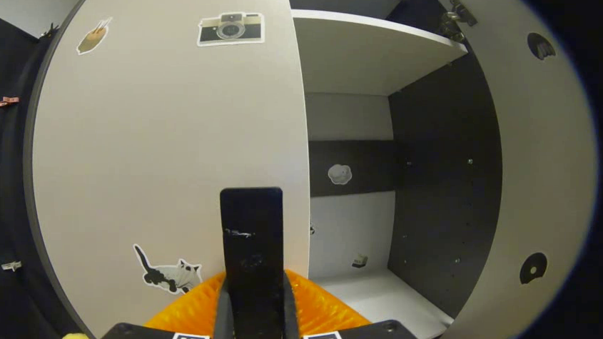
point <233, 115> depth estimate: 13.9 cm
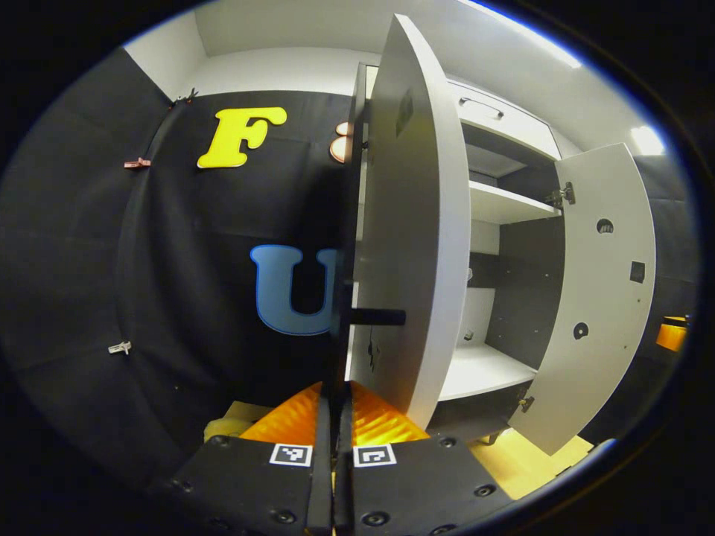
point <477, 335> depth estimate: 22.8 cm
